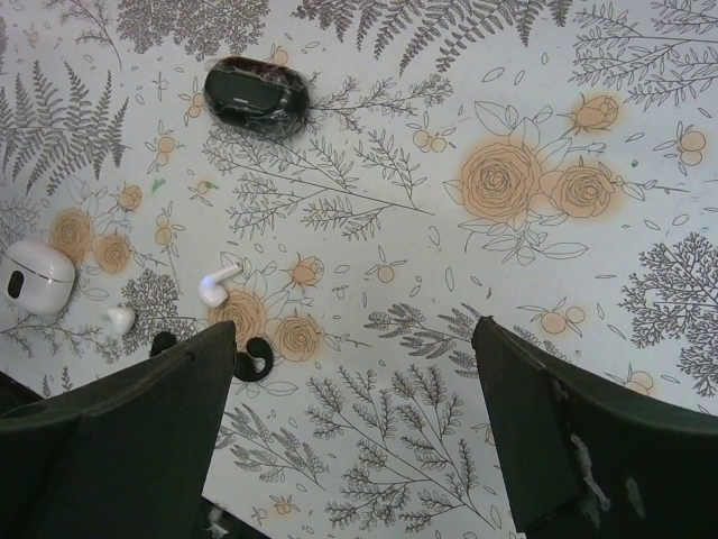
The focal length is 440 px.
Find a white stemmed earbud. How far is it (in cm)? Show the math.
Pixel: (213, 294)
Edge pixels: (206, 304), (225, 268)
Size in pixels = sqrt((225 - 206)^2 + (304 - 268)^2) = 41 px
Actual size ≈ 2.4 cm
Distance from the camera = focal length * actual size / size in pixels = 440 * 2.4 / 41 = 25.8 cm
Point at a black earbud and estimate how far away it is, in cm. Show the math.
Pixel: (258, 347)
Edge pixels: (254, 338), (254, 381)
Size in pixels = 381 - 338 = 43 px
Actual size ≈ 2.5 cm
Distance from the camera = focal length * actual size / size in pixels = 440 * 2.5 / 43 = 25.6 cm
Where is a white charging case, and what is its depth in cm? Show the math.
Pixel: (36, 272)
Edge pixels: (21, 306), (50, 247)
Size in pixels = sqrt((50 - 21)^2 + (306 - 247)^2) = 66 px
Actual size ≈ 4.3 cm
Distance from the camera = focal length * actual size / size in pixels = 440 * 4.3 / 66 = 28.7 cm
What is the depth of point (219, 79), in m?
0.253
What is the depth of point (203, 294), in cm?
26.3
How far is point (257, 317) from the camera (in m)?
0.265
